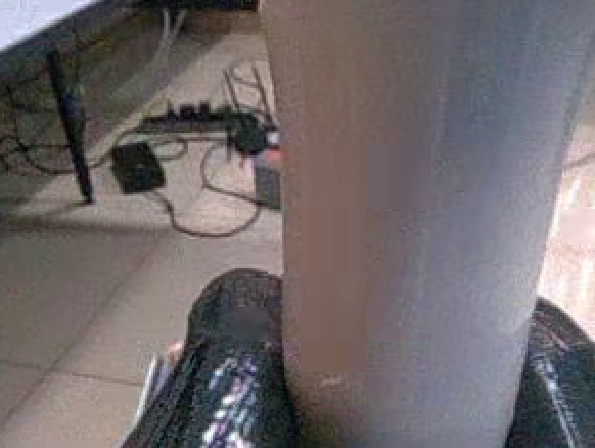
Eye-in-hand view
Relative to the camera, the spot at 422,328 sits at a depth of 6.0 centimetres.
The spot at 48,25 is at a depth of 60.0 centimetres.
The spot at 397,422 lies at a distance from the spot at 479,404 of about 0.7 centimetres.
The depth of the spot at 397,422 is 6.5 centimetres.
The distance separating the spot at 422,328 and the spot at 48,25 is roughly 59.0 centimetres.
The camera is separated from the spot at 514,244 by 5.9 centimetres.
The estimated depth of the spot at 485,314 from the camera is 6.1 centimetres.
